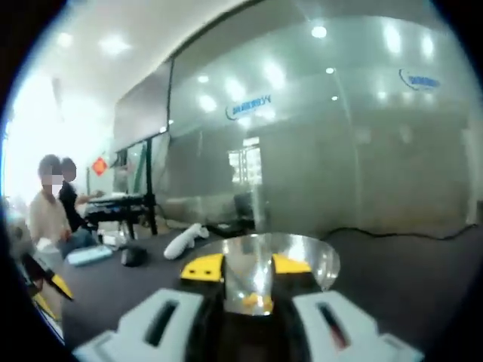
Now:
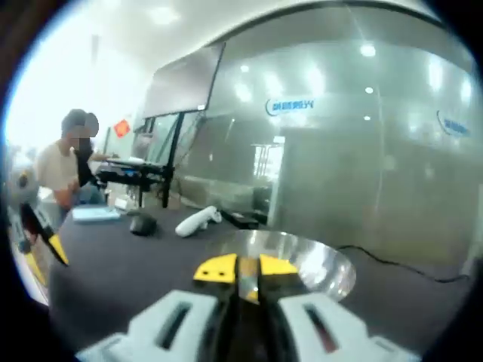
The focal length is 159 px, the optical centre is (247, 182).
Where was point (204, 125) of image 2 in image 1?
[173, 145]
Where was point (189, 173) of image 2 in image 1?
[170, 196]
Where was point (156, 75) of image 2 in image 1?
[118, 107]
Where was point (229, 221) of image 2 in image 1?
[215, 234]
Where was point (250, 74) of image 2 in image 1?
[209, 83]
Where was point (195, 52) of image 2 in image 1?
[150, 74]
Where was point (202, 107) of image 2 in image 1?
[164, 129]
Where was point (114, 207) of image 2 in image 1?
[104, 245]
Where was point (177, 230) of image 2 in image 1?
[165, 254]
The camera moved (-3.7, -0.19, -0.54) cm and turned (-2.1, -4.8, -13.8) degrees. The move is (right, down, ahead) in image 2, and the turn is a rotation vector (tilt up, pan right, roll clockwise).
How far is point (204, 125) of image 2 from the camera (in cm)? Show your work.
Same point in image 1: (173, 145)
Lens distortion: too large to triangulate
Depth by eye ≈ 103.1 cm
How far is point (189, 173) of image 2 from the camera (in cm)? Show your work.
Same point in image 1: (170, 196)
Lens distortion: too large to triangulate
Depth by eye ≈ 111.2 cm
